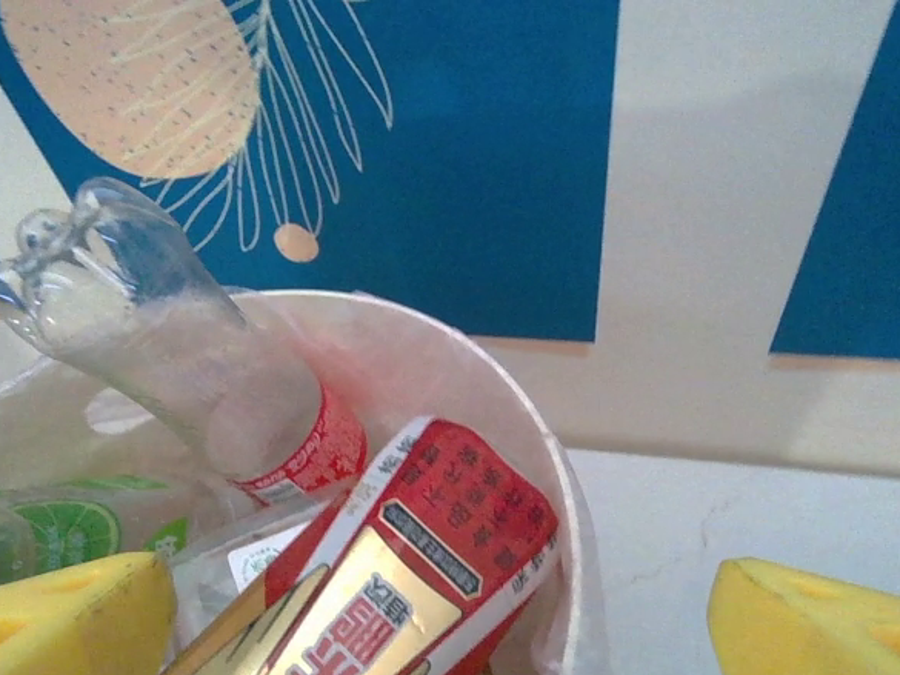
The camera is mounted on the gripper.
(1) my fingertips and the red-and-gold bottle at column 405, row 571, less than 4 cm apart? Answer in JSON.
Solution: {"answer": false}
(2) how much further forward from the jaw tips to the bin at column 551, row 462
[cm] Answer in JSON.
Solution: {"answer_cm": 9.5}
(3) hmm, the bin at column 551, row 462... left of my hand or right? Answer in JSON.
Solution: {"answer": "right"}
